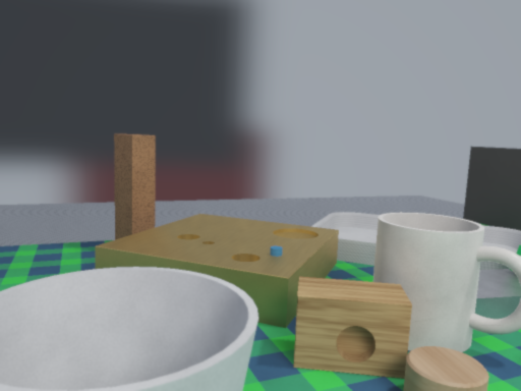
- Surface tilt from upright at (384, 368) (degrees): 0 deg
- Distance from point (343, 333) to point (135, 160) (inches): 12in
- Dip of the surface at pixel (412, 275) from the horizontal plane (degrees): 90 deg
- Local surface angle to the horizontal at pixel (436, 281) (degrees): 90 deg
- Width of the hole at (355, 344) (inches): 1in
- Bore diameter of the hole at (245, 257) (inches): 1in
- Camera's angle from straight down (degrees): 82 deg
